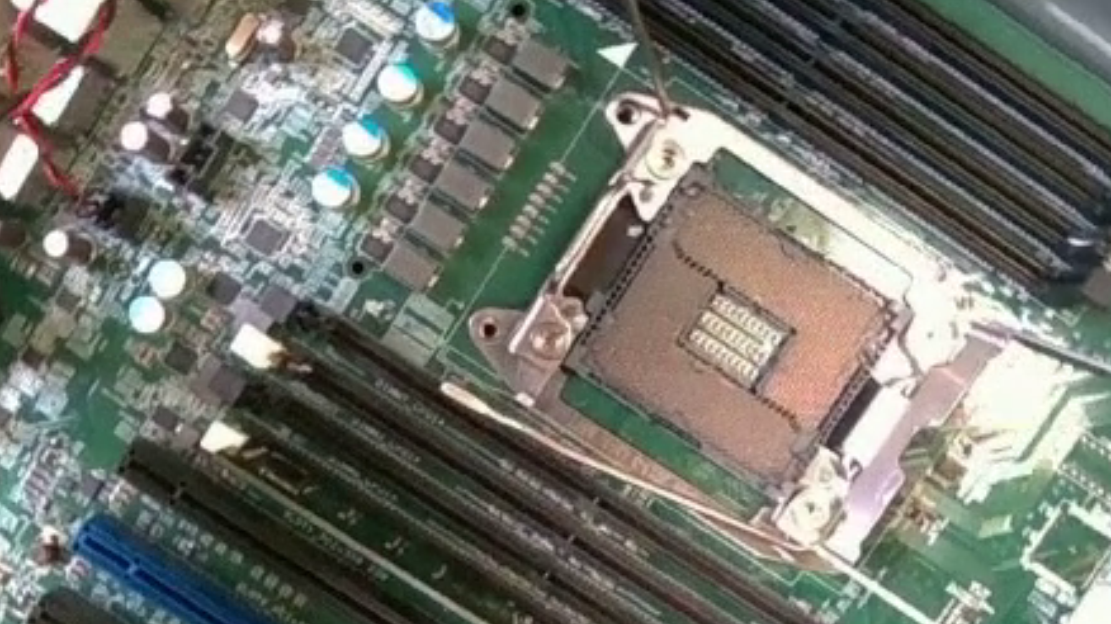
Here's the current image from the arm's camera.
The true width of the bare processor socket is 0.057 metres.
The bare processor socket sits 0.223 metres from the camera.
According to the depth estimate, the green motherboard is 0.225 metres from the camera.
